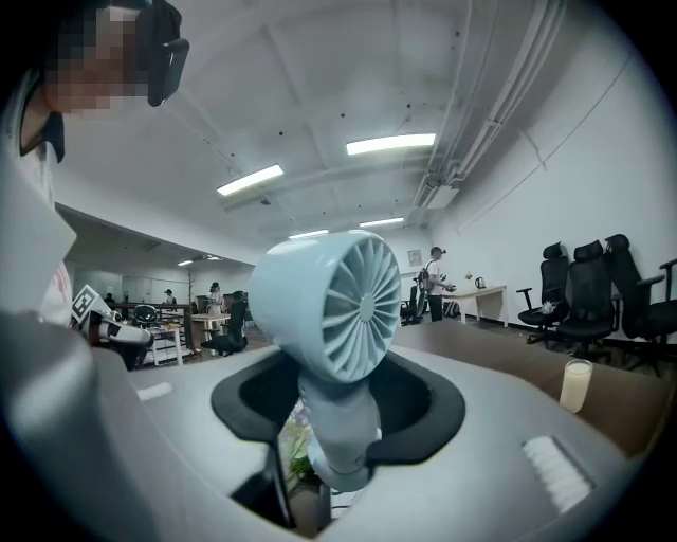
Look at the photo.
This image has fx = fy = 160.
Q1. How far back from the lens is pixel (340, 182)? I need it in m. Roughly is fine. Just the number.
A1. 3.53

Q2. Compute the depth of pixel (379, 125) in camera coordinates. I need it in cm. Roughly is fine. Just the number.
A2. 222

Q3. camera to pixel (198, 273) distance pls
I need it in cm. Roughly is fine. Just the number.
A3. 576

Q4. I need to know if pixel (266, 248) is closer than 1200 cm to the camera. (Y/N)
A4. Y

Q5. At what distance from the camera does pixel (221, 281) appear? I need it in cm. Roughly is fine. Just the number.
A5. 548

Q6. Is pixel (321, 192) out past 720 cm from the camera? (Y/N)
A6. N

